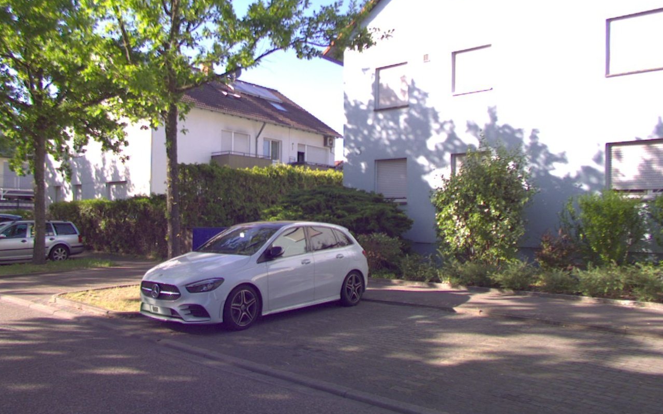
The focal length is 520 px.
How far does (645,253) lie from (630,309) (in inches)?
136

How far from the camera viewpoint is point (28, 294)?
33.8ft

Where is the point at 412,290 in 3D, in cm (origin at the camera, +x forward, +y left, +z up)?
(1120, -170, -171)

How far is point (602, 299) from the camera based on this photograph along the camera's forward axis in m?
9.54

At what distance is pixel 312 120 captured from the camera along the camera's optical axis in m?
34.6

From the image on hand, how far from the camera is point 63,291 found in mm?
10738

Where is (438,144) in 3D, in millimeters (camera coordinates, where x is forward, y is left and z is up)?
(14529, -2892, 1671)

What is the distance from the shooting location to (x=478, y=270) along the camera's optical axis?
10.9 metres

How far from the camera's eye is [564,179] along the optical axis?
12.7 meters

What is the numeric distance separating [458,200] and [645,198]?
11.9 ft

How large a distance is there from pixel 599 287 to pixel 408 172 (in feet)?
20.7

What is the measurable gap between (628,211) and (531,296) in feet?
8.96

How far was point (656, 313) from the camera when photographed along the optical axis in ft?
27.8

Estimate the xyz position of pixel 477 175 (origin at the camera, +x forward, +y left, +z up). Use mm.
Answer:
(12000, -3254, 701)

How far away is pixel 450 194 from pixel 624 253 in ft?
12.5

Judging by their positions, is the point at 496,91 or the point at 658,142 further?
the point at 496,91

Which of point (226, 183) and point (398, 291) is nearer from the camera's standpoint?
point (398, 291)

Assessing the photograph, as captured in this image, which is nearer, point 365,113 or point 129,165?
point 365,113

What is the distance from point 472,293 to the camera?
34.7 ft

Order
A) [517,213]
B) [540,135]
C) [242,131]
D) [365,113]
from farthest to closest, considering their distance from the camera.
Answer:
[242,131], [365,113], [540,135], [517,213]

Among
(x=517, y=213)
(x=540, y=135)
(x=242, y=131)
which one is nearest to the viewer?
(x=517, y=213)

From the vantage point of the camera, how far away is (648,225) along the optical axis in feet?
38.4

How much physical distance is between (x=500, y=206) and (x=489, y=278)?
157 cm
